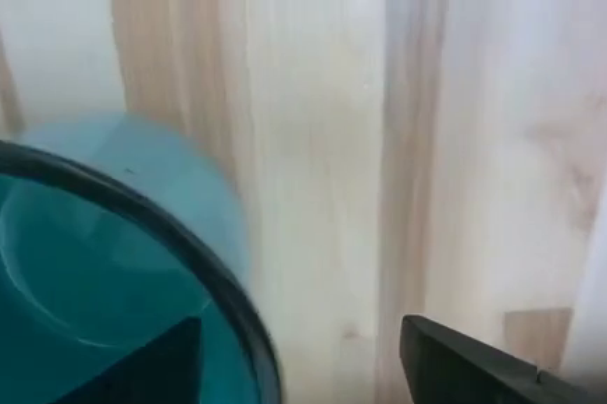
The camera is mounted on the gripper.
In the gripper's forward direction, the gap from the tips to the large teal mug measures 0.059 m.
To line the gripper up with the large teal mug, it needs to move 0.088 m left.
